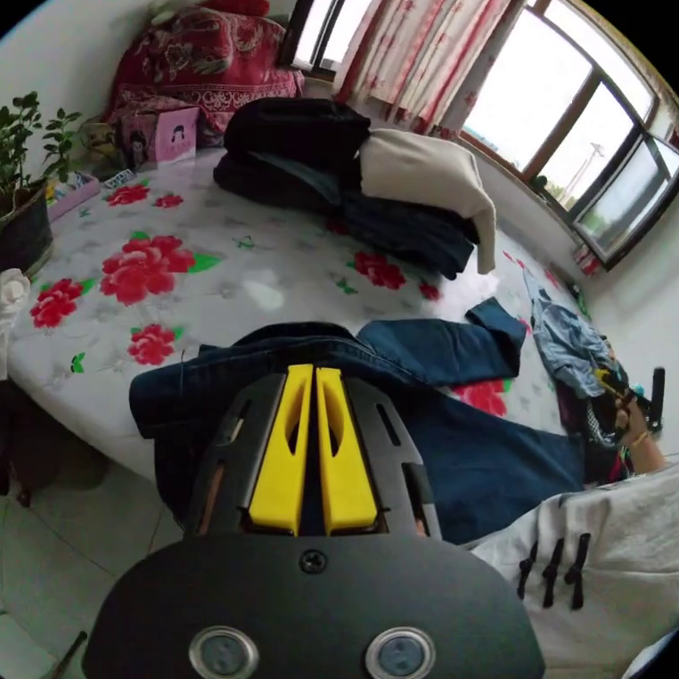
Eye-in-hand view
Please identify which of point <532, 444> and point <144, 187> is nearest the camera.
Point <532, 444>

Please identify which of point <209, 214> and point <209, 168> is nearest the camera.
Point <209, 214>

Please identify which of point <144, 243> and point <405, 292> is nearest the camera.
Point <144, 243>

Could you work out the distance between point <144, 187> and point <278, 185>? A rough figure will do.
434 millimeters

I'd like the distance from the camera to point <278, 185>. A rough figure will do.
608 millimeters

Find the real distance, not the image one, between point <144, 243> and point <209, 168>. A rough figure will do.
485 millimeters

